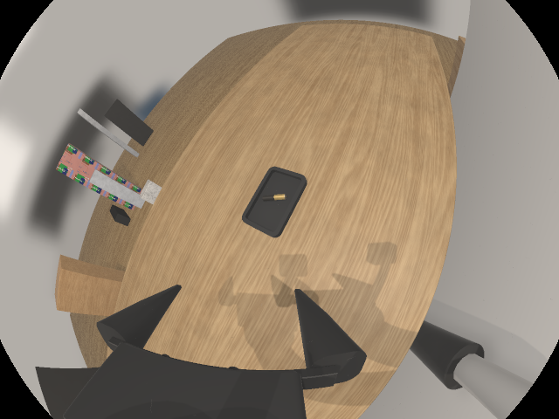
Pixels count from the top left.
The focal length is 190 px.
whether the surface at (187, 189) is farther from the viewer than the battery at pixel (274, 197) Yes
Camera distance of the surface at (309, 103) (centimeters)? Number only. 43.9
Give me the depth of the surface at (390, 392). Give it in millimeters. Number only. 330
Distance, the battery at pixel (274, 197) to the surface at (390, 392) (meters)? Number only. 0.700
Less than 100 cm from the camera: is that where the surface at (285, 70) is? Yes
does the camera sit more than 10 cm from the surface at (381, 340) Yes
